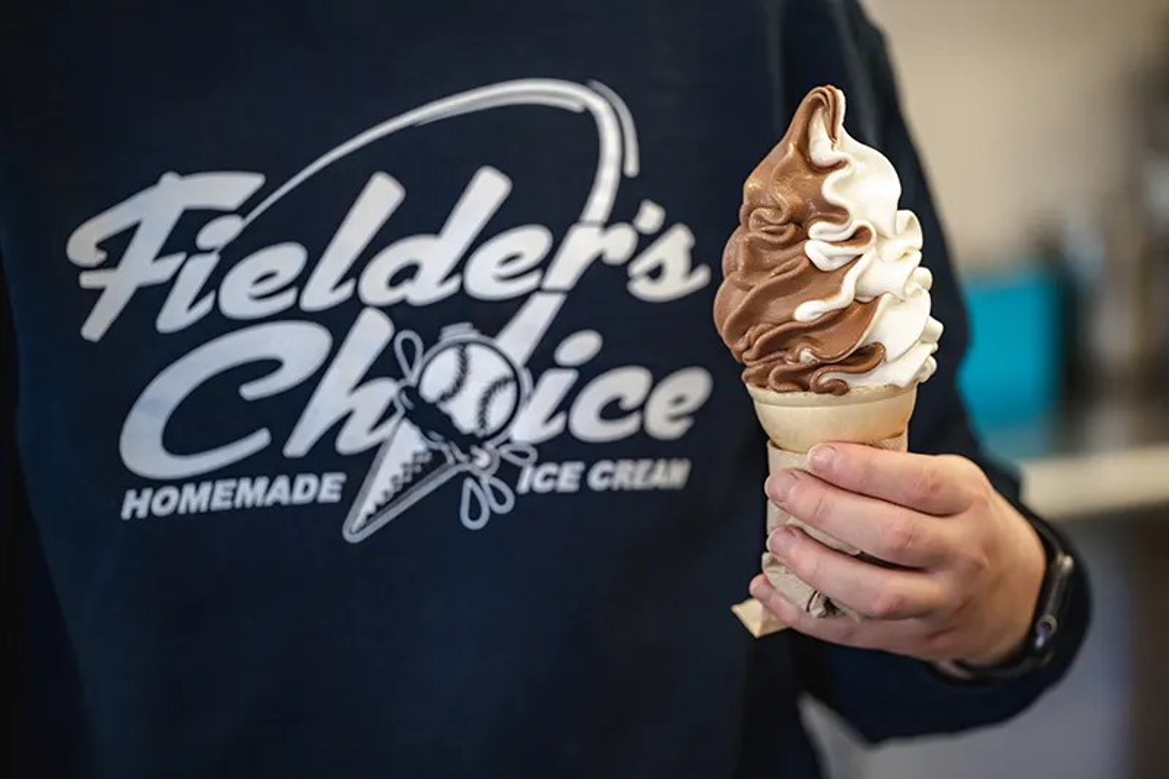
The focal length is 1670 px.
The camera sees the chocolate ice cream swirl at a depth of 58.3 cm.
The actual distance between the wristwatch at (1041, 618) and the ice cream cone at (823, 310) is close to 20.1 cm.
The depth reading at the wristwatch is 69.3 cm.
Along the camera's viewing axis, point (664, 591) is 68.7 cm out.
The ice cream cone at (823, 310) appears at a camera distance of 57.6 cm.
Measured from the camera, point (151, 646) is 64.5 cm away.
